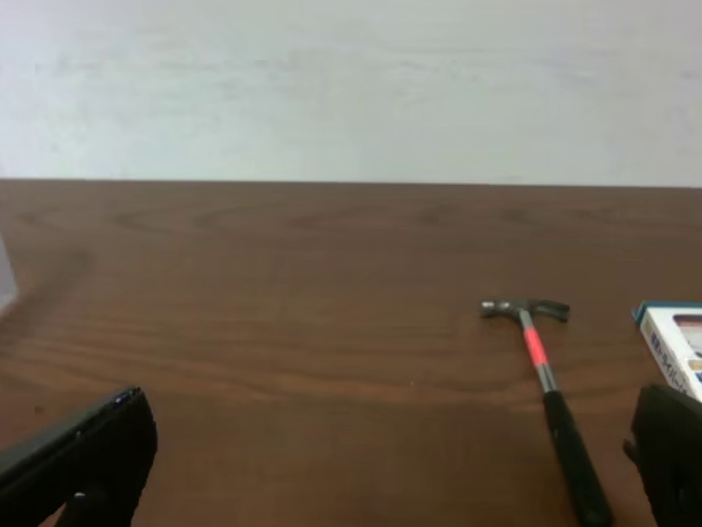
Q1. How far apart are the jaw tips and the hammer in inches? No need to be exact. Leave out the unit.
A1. 13

